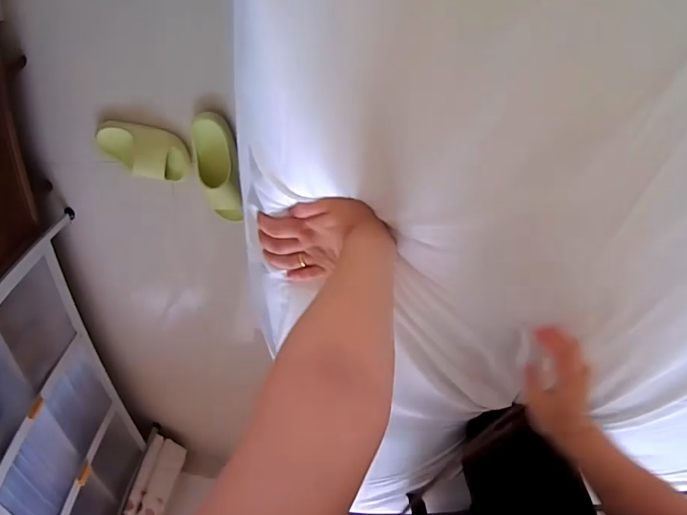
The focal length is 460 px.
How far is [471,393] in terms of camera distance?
2.037 ft

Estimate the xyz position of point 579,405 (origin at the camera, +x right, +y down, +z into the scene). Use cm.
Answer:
(26.5, 17.3, 46.3)

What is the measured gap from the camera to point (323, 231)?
1.658ft

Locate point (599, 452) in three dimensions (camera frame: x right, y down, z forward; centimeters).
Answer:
(27.5, 22.0, 42.1)

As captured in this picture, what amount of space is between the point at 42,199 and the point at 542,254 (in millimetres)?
1262

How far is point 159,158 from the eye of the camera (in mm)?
996

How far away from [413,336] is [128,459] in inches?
65.92

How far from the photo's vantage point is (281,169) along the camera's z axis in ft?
1.473

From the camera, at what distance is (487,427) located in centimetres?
71.6

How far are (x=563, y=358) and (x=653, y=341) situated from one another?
0.498ft

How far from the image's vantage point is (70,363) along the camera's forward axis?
1.225 m

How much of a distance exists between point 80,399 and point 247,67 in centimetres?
130.9

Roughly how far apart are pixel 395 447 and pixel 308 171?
18.34 inches

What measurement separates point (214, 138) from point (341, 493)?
2.818 feet

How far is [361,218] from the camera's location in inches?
19.63

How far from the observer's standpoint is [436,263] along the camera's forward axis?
1.589ft

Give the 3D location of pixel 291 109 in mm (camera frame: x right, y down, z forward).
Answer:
(-48, -130, 395)

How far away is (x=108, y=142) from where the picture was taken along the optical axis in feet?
3.215
